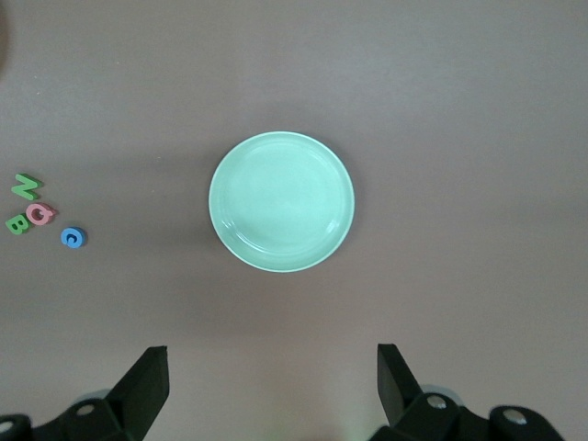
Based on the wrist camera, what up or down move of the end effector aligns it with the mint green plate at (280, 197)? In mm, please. Measured in the wrist cam image, the mint green plate's vertical distance from the end effector's aim line is 54 mm up.
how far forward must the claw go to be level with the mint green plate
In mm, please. The remaining forward travel before the fingers are even with the mint green plate is 351 mm.
